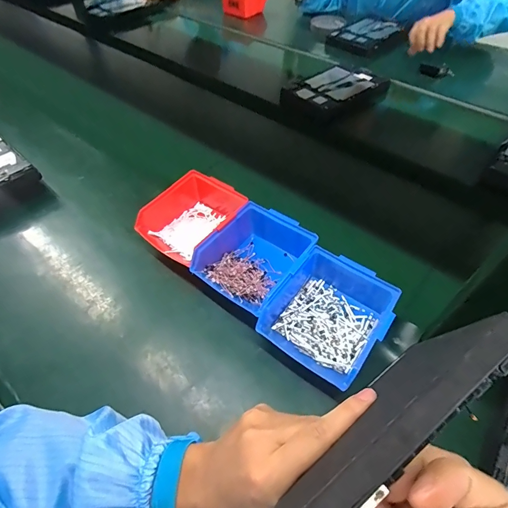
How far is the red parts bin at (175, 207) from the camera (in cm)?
52.3
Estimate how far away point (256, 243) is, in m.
0.439
